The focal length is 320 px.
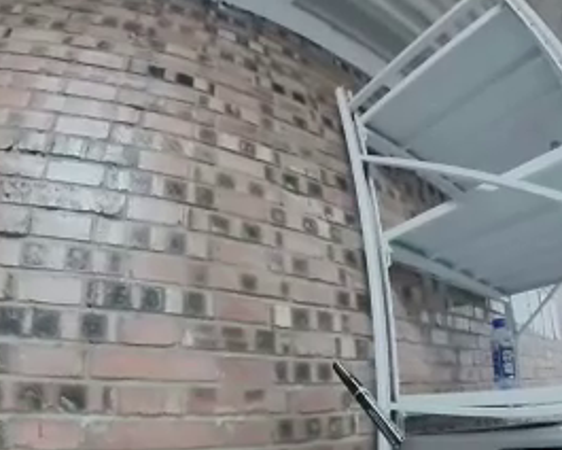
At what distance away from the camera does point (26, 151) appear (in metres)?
0.537

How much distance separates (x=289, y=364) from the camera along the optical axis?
0.634 metres

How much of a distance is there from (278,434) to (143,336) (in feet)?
1.102

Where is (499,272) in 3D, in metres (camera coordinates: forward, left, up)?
(1.185, -0.852, -0.128)

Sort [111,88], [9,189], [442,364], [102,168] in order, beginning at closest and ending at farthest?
[9,189], [102,168], [111,88], [442,364]

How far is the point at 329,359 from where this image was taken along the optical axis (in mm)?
701

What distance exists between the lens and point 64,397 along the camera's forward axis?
1.215ft

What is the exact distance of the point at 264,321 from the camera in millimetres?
646

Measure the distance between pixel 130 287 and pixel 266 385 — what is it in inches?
12.89

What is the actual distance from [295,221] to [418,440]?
2.325 feet

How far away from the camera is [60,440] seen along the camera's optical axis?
333 millimetres

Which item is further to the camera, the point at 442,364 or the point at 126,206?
the point at 442,364

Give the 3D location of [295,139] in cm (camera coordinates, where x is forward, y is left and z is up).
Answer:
(100.5, -4.6, 25.3)

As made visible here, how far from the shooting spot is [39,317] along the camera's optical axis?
1.349 ft

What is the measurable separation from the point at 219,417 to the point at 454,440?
485mm

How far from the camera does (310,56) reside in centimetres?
135.7

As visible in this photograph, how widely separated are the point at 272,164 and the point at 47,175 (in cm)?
53.9

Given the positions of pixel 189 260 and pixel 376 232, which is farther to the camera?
pixel 376 232

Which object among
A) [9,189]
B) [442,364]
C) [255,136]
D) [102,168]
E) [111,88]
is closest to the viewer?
[9,189]

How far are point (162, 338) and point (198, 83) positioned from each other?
2.296 ft

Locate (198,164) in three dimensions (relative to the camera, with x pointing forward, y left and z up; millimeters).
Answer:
(748, 183, 143)

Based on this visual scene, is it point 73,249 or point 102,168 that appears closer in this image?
point 73,249

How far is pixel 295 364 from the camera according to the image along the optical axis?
0.643 meters
